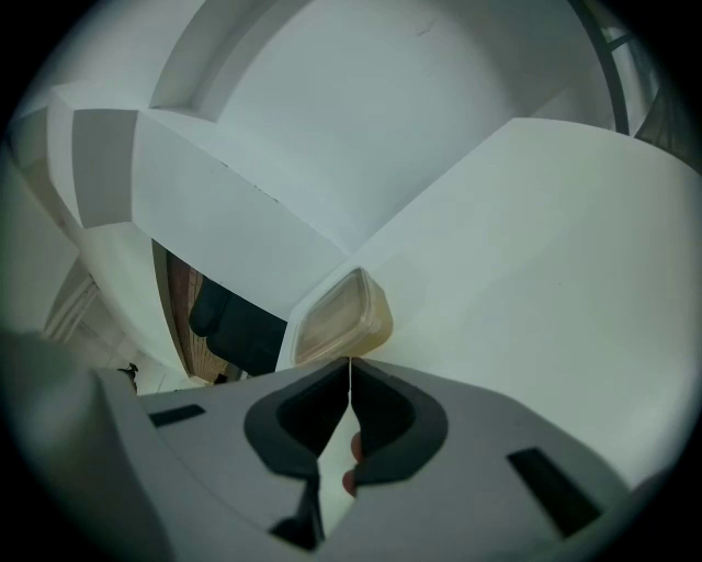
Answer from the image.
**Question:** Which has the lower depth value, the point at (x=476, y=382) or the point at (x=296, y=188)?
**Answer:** point at (x=476, y=382)

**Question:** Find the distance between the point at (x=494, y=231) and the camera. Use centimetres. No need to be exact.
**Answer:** 15

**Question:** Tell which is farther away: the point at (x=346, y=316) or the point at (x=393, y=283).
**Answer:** point at (x=393, y=283)

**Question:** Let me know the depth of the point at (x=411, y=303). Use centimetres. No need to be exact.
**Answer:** 19

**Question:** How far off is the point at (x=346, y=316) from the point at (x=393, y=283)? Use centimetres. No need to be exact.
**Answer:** 9

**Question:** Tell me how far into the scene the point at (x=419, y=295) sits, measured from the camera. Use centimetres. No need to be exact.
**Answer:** 19

